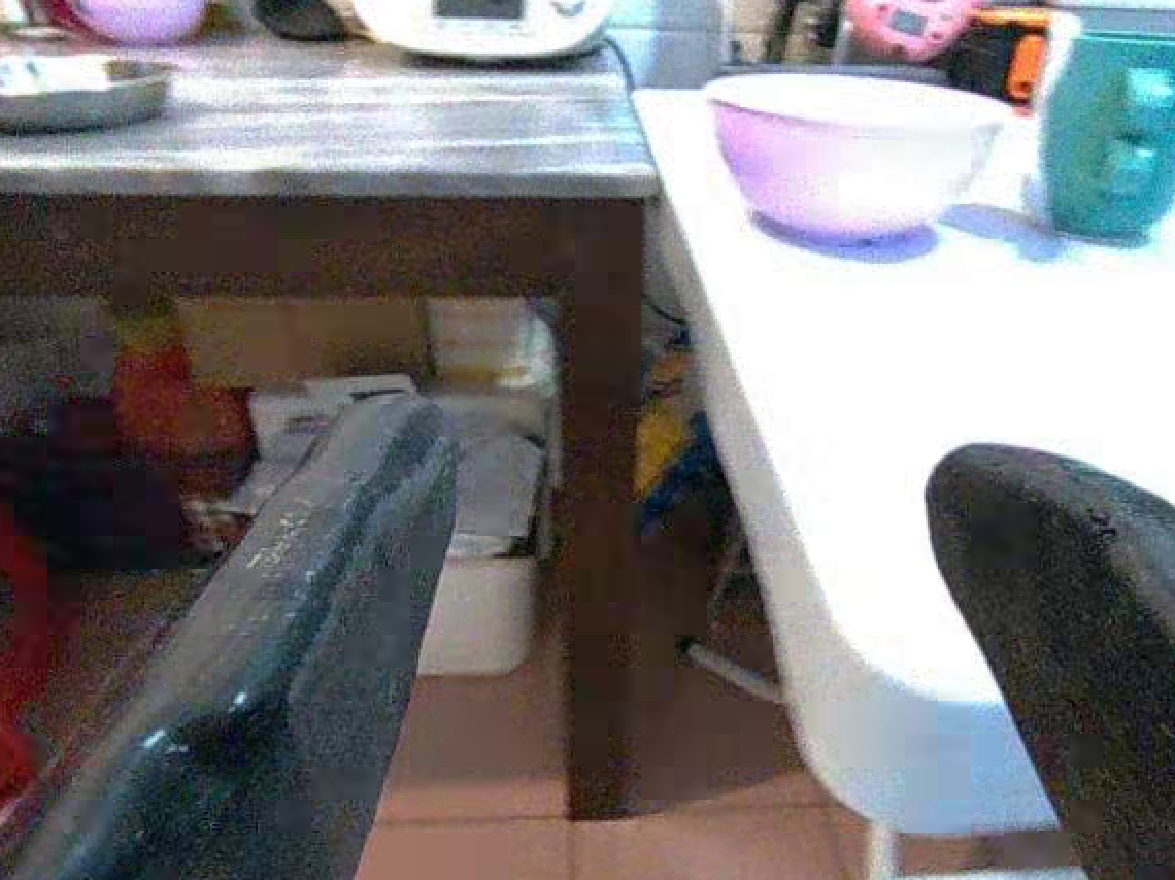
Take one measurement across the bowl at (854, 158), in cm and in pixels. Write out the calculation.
True size ≈ 11.8 cm
Endpoints: (726, 158), (986, 158)
Size in the image = 986 - 726 = 260 px
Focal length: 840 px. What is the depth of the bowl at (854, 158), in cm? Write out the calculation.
Distance = focal length · true size / size in the image = 840 · 11.8 / 260 = 38.1 cm
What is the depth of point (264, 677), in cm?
5.7
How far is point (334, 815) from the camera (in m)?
0.067
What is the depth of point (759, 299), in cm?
36.3
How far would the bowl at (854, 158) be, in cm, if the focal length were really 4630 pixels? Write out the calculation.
Distance = focal length · true size / size in the image = 4630 · 11.8 / 260 = 210.1 cm
